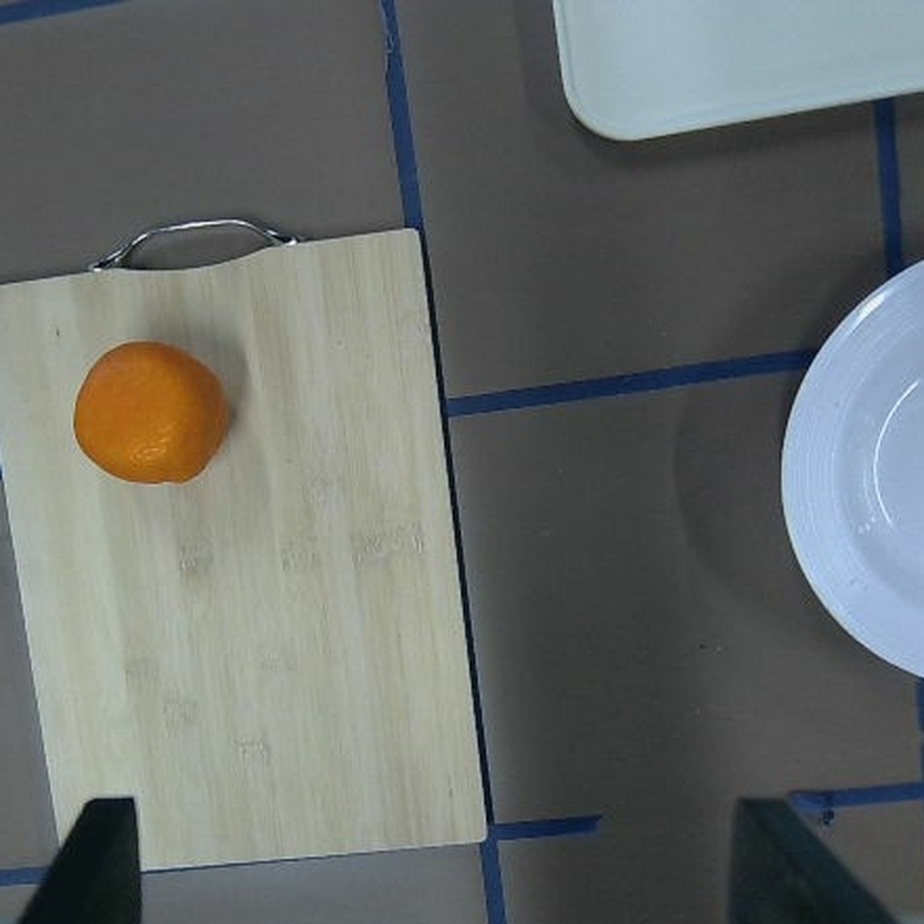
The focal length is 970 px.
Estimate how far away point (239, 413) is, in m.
0.523
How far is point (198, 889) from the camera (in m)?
0.564
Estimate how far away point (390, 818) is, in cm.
54.1
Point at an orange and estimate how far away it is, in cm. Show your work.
Location: (151, 413)
Edges: (85, 381), (218, 448)
Size in pixels = √((218 - 85)² + (448 - 381)²) = 149 px
True size ≈ 7.1 cm
Distance = focal length · true size / size in pixels = 970 · 7.1 / 149 = 46.2 cm
